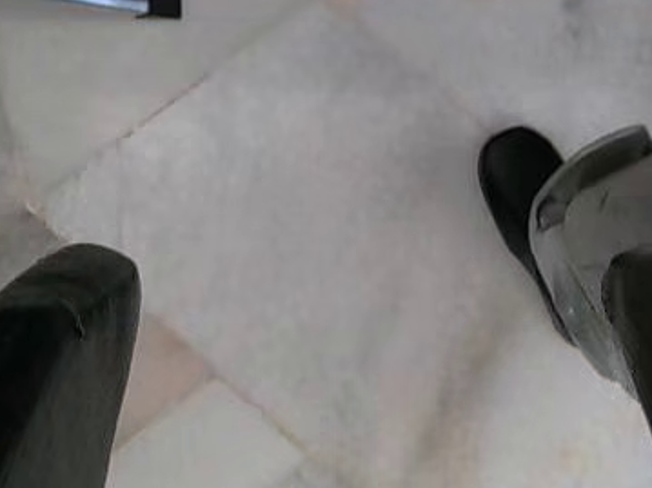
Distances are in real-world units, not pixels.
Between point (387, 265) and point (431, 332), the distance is 69mm.
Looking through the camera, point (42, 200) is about 656mm away.
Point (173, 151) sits 633mm from the camera.
